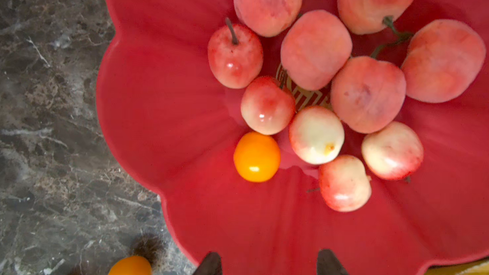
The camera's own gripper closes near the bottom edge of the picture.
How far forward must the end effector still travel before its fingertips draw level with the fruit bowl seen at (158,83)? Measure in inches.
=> Estimated 3.0 in.
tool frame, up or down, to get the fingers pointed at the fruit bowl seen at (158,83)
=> It's up.
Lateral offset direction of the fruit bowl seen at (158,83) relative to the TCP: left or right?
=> For the fruit bowl seen at (158,83), it's left.
